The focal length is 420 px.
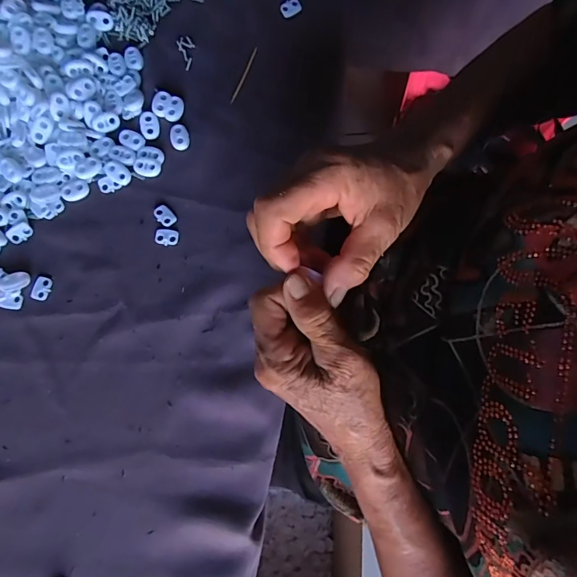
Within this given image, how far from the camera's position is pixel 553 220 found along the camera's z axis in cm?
20.2

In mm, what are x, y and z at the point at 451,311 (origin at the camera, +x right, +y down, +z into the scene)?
(94, 13, 242)

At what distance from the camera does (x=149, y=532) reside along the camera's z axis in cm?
30.3

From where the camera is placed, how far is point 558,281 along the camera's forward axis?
0.196 meters

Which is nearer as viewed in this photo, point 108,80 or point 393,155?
point 393,155

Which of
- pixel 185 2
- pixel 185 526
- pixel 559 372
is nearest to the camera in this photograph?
pixel 559 372

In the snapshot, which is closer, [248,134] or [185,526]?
[185,526]

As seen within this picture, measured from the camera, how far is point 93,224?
13.50 inches

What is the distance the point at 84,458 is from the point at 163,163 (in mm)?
237

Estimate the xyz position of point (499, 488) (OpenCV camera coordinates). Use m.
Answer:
(0.097, 0.092, 0.193)

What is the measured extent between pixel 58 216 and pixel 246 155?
0.161m

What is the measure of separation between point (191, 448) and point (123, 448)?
50 millimetres

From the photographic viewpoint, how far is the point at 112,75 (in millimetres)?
364

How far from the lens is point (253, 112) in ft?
1.183

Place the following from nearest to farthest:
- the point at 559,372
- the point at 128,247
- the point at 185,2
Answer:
the point at 559,372
the point at 128,247
the point at 185,2

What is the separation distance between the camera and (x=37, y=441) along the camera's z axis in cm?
31.2

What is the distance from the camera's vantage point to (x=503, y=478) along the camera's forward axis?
0.193 metres

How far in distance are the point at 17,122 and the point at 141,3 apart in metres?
0.152

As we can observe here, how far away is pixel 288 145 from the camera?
0.352 meters

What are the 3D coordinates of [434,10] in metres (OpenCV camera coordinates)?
(0.195, -0.371, 0.562)

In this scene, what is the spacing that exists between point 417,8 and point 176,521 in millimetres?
645

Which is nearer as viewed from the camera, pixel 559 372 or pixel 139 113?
pixel 559 372

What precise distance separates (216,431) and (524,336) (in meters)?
0.217
